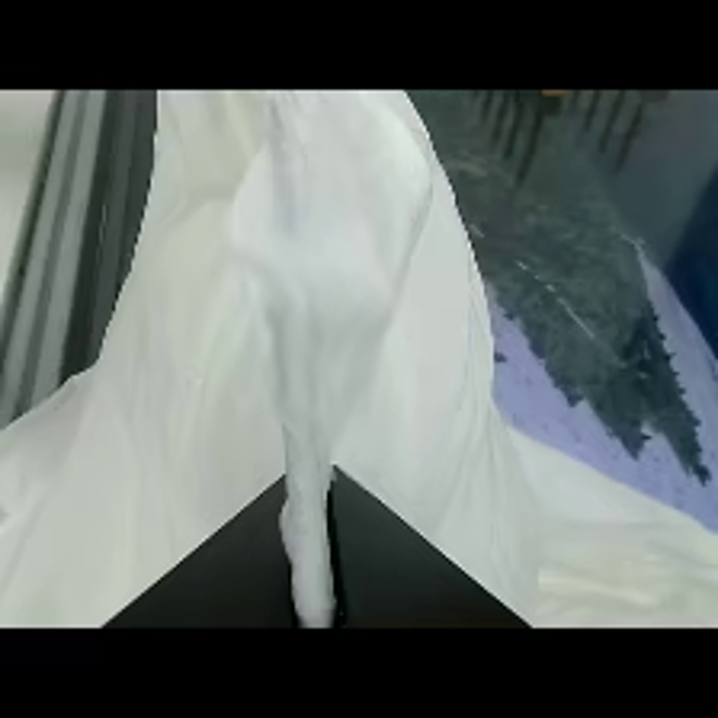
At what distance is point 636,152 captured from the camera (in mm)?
668

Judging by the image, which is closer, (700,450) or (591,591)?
(591,591)

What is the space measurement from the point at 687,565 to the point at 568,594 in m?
0.062

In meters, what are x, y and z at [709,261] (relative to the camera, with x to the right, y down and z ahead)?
(0.314, -0.108, 0.580)

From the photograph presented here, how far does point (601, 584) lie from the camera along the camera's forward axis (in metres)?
0.346

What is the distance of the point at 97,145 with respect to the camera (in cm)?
60.1

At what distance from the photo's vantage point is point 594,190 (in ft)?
2.215

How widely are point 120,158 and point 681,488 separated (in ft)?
1.599

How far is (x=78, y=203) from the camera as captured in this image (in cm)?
55.6

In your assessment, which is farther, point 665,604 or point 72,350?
point 72,350

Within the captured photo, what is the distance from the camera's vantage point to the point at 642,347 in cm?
57.4

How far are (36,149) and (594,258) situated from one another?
0.476 metres

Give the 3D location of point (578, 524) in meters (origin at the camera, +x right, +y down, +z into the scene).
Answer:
(0.135, 0.063, 0.371)

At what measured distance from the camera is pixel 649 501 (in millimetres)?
382

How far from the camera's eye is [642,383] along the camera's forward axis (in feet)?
1.844

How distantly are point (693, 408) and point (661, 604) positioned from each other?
235 millimetres

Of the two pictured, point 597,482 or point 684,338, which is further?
point 684,338

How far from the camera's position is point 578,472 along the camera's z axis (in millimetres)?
395

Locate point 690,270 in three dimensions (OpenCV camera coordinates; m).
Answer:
(0.304, -0.102, 0.589)

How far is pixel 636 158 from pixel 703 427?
0.933 feet

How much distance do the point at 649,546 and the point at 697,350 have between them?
259 millimetres
